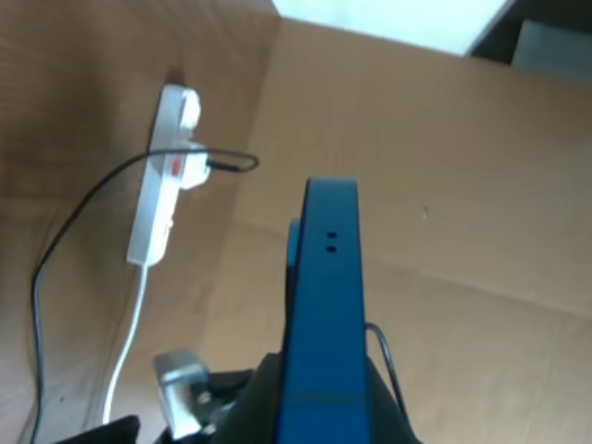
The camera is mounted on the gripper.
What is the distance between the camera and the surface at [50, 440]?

532 millimetres

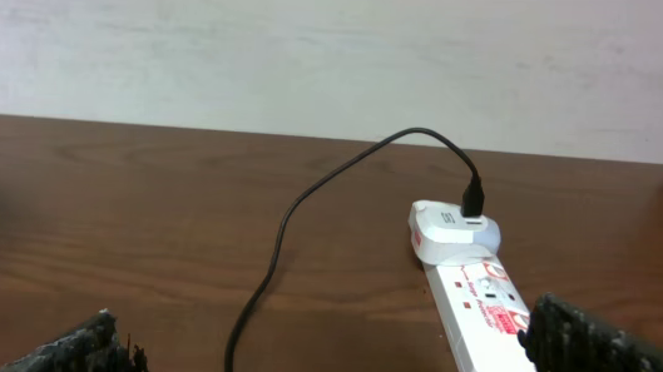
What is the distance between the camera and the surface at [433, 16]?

547 millimetres

